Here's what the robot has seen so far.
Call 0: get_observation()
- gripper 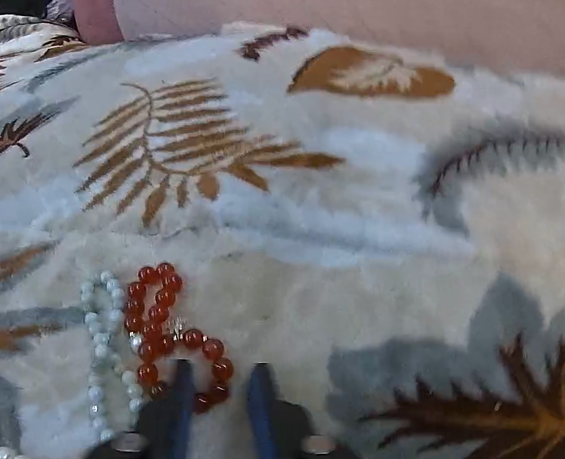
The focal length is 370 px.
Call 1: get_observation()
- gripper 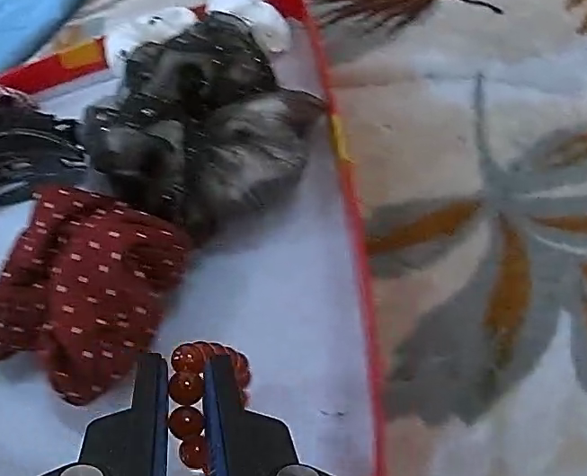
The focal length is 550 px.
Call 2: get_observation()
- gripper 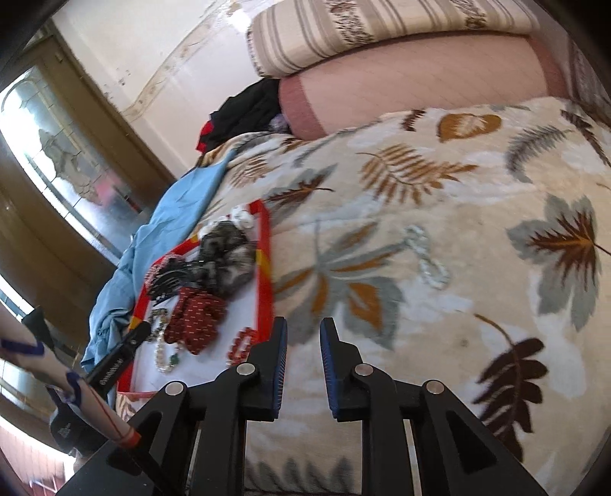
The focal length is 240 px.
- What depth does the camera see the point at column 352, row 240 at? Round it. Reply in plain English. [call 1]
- Measured from the camera, the point at column 352, row 240 is 8 in away.
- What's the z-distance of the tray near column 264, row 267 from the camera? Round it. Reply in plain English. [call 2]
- The camera is separated from the tray near column 264, row 267 by 10 in.
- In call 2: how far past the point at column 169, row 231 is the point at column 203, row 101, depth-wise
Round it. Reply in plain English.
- Behind the point at column 169, row 231, at a greater camera distance, sits the point at column 203, row 101, by 10 in.
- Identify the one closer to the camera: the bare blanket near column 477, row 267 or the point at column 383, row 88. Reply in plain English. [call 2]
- From the camera's viewpoint, the closer of the bare blanket near column 477, row 267 and the point at column 383, row 88 is the bare blanket near column 477, row 267.
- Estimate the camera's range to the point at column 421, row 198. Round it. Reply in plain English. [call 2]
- In camera coordinates, the point at column 421, row 198 has a depth of 9 in.
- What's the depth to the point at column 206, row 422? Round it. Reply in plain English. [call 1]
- Along the camera's viewing axis, the point at column 206, row 422 is 4 in out.
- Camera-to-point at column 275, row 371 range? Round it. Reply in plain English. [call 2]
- Seen from the camera, the point at column 275, row 371 lies at a depth of 3 in.
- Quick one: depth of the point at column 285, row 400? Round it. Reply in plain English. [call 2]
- Along the camera's viewing axis, the point at column 285, row 400 is 6 in out.
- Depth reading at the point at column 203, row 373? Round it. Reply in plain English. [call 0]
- The point at column 203, row 373 is at a depth of 5 in.
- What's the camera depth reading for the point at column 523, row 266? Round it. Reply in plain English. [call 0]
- The camera sees the point at column 523, row 266 at a depth of 6 in.
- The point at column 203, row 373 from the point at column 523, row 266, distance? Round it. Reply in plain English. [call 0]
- The point at column 203, row 373 and the point at column 523, row 266 sit about 6 in from each other.
